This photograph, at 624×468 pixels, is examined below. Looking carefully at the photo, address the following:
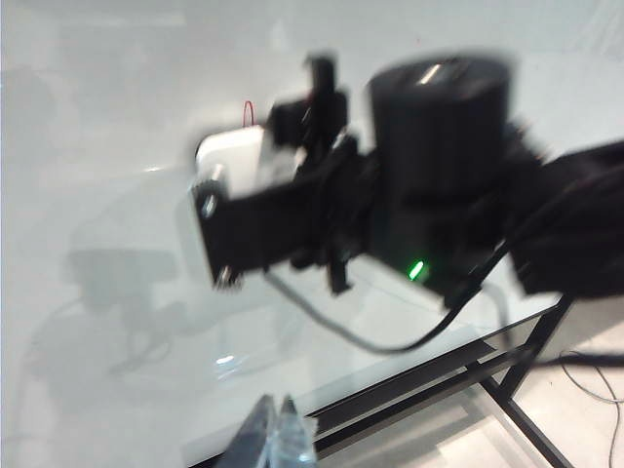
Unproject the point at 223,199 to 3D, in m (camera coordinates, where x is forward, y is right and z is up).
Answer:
(0.251, -0.055, 0.020)

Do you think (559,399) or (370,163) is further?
(559,399)

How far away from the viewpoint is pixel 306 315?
21.89 inches

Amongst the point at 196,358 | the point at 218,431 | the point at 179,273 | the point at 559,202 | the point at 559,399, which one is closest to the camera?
the point at 559,202

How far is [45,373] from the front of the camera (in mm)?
409

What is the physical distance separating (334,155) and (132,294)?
0.245 meters

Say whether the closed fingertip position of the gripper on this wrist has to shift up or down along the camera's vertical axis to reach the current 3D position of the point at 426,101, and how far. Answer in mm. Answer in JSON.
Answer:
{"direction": "up", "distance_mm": 91}

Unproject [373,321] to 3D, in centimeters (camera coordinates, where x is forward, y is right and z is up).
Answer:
(64.9, 7.9, -12.6)

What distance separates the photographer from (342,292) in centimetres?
33.9

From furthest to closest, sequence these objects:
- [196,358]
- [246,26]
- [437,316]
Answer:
1. [437,316]
2. [196,358]
3. [246,26]

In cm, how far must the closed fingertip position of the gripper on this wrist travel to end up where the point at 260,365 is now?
49.6

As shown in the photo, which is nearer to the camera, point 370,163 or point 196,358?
point 370,163

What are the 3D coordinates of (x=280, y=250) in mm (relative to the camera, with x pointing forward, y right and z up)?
(278, -25, -9)

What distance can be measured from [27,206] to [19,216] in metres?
0.010

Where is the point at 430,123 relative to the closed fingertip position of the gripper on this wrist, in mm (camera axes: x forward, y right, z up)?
(85, 54, 83)

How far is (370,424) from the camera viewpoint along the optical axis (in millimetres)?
865

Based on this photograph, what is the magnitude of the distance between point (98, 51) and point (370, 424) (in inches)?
31.32

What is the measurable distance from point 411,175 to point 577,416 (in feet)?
5.102

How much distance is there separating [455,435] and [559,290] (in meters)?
1.240

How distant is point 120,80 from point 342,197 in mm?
173

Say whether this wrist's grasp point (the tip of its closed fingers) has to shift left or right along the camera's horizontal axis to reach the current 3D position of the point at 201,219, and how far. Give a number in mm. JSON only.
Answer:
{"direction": "left", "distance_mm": 58}

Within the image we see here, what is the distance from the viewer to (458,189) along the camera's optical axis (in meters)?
0.195

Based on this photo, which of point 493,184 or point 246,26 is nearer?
point 493,184

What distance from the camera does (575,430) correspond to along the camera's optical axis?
1.364m

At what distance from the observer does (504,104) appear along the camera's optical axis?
7.16 inches

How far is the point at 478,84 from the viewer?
175 millimetres

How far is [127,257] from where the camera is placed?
1.249 feet
